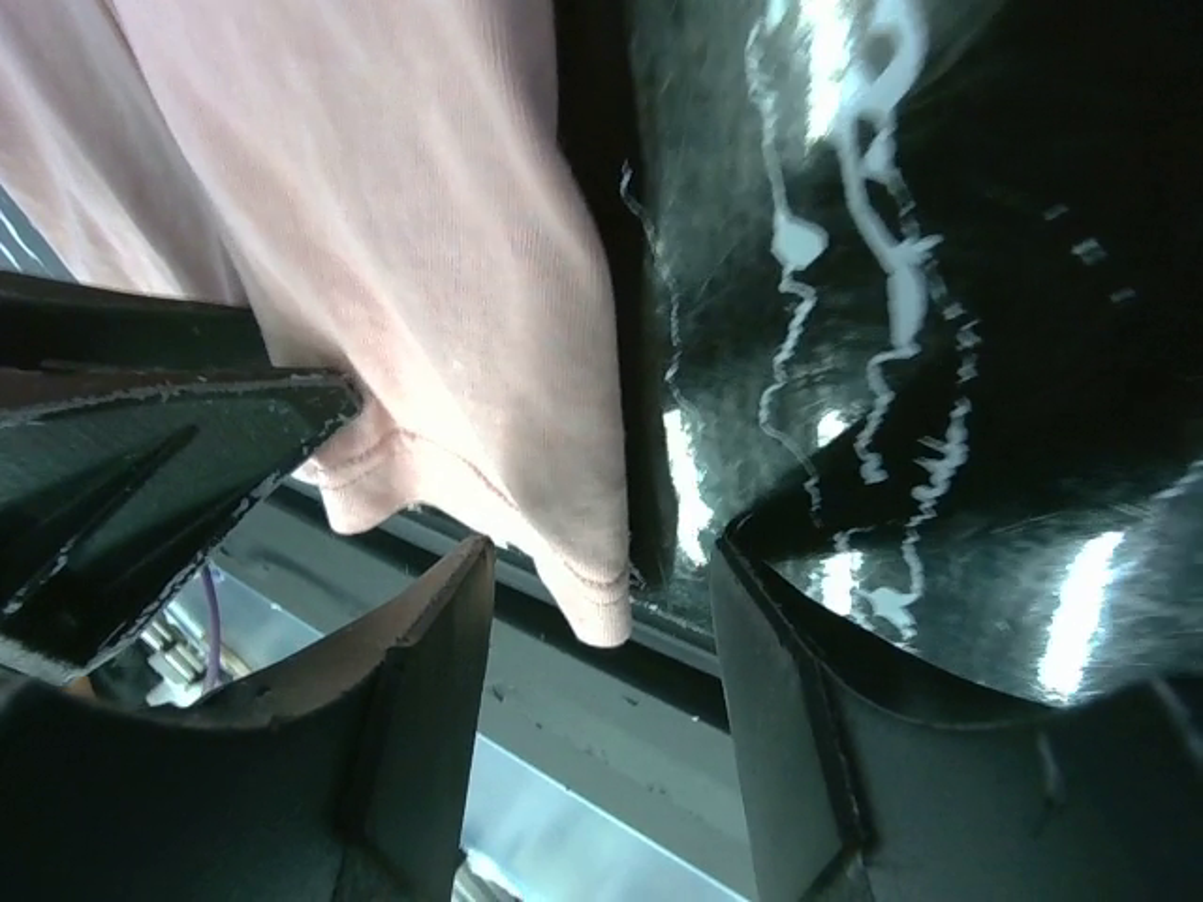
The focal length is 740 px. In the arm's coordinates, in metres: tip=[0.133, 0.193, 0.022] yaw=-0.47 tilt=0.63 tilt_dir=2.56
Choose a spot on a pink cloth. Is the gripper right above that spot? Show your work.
Pink cloth: at (341, 168)
Where the gripper would land: (619, 533)
Gap right in the picture ~ -0.056 m
Gap up in the picture ~ 0.064 m
Picture right, in the arm's axes = (cos(yaw), sin(yaw)) = (cos(-0.47), sin(-0.47)) = (0.892, -0.453)
Picture up, in the arm's axes = (-sin(yaw), cos(yaw)) = (0.453, 0.892)
Move = gap right * picture right + gap up * picture up = -0.056 * (0.892, -0.453) + 0.064 * (0.453, 0.892) = (-0.021, 0.082) m
New position = tip + move = (0.133, 0.193) + (-0.021, 0.082) = (0.112, 0.275) m
Length of the move = sqrt((-0.021)**2 + 0.082**2) = 0.085 m
Lined up (within 0.02 m)? 0.085 >= 0.02, so no
